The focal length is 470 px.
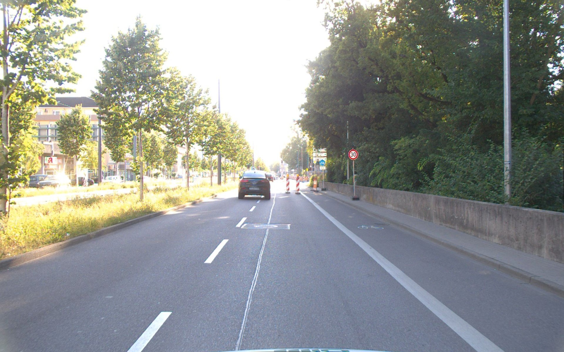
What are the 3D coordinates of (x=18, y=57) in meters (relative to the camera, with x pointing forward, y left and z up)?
(9.41, 5.32, 2.19)

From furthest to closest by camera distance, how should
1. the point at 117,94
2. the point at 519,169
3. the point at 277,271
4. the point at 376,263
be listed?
1. the point at 117,94
2. the point at 519,169
3. the point at 376,263
4. the point at 277,271

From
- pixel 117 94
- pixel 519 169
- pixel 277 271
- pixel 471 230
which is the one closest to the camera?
pixel 277 271

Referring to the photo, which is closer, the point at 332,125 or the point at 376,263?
the point at 376,263

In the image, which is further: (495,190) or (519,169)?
(495,190)

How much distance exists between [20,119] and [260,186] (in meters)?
15.7

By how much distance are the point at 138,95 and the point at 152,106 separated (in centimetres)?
70

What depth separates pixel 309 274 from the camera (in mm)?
7488

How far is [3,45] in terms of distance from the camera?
9.95 m

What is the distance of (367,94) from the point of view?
2738 cm

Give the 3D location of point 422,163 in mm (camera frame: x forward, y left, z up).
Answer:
(19916, -5718, 382)

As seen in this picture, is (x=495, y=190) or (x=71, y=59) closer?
(x=71, y=59)

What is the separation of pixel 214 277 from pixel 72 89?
5.71 meters

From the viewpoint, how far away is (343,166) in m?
44.8

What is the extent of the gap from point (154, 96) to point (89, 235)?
980 centimetres

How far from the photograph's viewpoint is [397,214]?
17883mm

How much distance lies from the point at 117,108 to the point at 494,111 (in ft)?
46.9

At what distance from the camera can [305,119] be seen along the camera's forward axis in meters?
44.1

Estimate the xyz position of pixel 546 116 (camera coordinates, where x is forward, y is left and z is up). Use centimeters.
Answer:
(1382, -757, 157)

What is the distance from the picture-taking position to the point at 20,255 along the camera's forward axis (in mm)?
8113

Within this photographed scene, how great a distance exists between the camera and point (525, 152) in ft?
39.9

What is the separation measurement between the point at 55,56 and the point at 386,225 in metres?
10.4

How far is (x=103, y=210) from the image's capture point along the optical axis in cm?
1473
